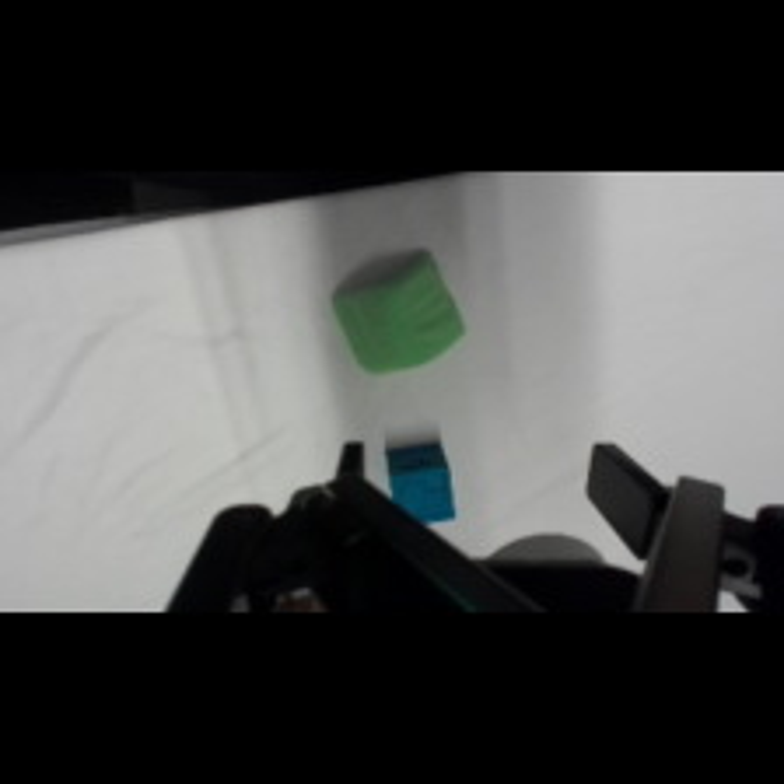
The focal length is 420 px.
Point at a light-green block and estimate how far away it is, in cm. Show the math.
Location: (407, 320)
Edge pixels: (353, 343), (451, 296)
Span in pixels = √((451 − 353)² + (343 − 296)²) = 109 px
Actual span ≈ 9.6 cm
Distance from the camera = focal length × actual span / span in pixels = 420 × 9.6 / 109 = 37.0 cm
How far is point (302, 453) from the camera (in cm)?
42.3
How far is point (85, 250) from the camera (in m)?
0.36
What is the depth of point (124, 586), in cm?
45.1
